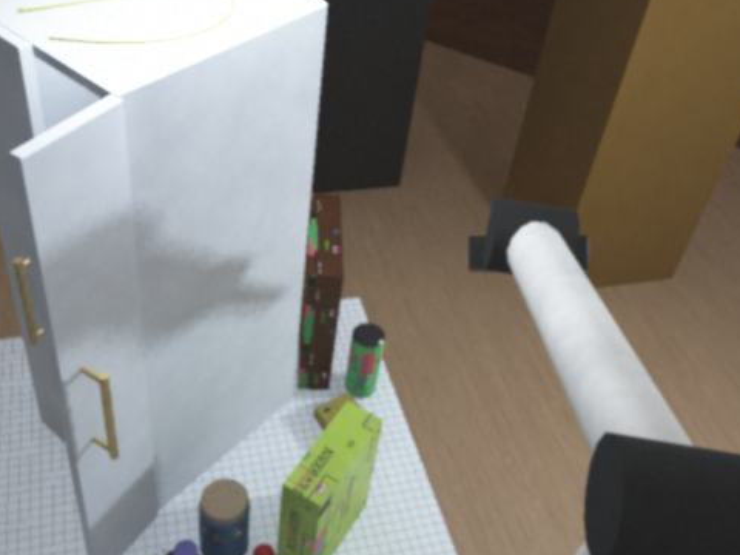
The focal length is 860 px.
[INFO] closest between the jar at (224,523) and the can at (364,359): The jar
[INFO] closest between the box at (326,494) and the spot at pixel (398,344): The box at (326,494)
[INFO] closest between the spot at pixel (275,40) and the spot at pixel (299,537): The spot at pixel (275,40)
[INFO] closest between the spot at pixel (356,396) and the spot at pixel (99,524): The spot at pixel (99,524)
